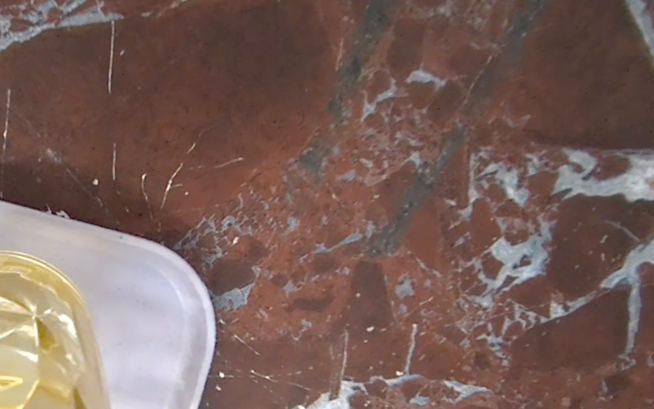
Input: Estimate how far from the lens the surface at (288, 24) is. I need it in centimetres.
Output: 21.3 cm.
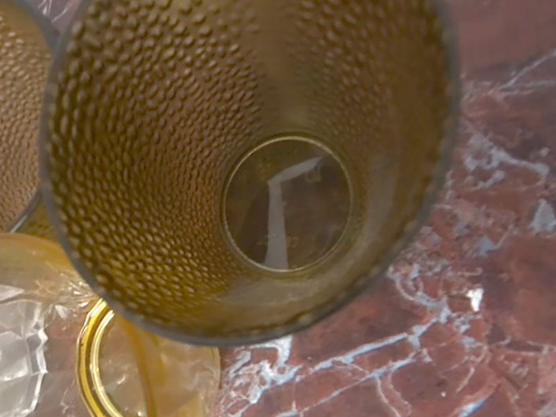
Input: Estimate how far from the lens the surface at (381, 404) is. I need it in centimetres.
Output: 17.1 cm.
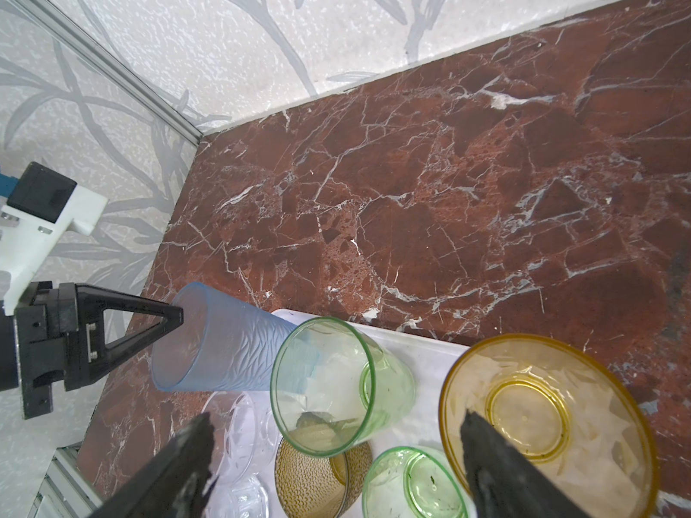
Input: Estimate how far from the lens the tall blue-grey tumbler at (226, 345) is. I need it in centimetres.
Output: 23.7 cm.
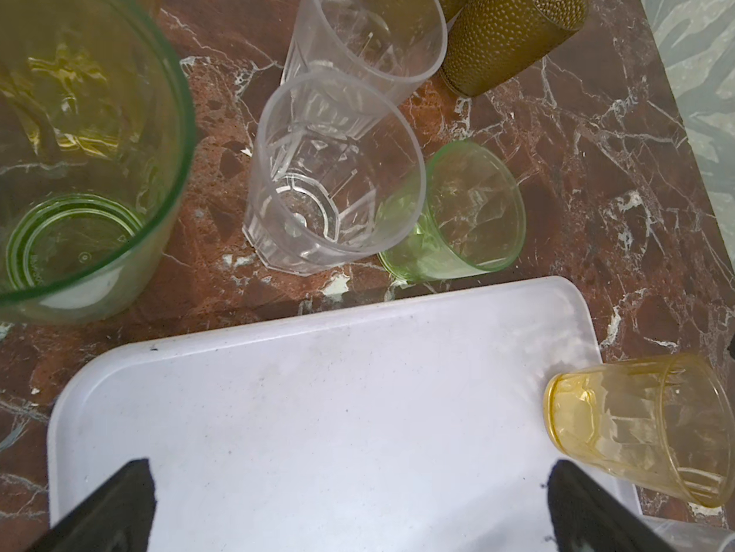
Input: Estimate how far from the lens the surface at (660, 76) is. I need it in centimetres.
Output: 54.9 cm.
